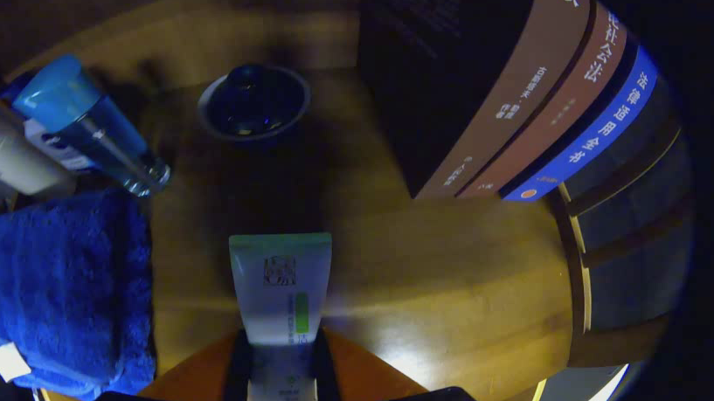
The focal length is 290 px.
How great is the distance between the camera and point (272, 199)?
18.7cm

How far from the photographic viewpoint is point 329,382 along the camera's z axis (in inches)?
3.11

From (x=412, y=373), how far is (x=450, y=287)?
0.068 m

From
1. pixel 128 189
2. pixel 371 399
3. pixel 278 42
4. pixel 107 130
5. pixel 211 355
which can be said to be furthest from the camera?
pixel 278 42

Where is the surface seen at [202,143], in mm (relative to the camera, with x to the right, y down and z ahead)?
(-119, -54, 199)

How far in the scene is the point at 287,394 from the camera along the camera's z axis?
0.094m

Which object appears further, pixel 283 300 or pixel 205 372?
pixel 283 300

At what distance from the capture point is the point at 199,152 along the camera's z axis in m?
0.195

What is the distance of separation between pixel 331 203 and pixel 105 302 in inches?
6.22

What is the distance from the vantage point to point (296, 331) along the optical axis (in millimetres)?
104

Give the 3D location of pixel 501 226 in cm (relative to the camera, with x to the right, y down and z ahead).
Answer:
(11.3, 2.0, 20.1)

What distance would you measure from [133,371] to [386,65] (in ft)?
0.930

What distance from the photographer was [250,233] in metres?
0.175

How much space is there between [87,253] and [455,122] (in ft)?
0.667

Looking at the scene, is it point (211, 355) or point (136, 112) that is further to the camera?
point (136, 112)

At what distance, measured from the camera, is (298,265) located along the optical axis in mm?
102

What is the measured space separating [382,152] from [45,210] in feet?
0.800

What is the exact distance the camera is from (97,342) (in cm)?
8.2

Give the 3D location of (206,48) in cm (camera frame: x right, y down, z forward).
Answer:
(-11.5, -15.3, 18.6)

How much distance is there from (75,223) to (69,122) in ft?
0.222

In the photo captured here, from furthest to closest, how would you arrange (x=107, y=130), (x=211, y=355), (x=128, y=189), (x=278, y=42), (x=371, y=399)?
(x=278, y=42)
(x=128, y=189)
(x=107, y=130)
(x=211, y=355)
(x=371, y=399)

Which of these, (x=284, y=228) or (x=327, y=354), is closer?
(x=327, y=354)

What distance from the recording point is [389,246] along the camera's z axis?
184mm
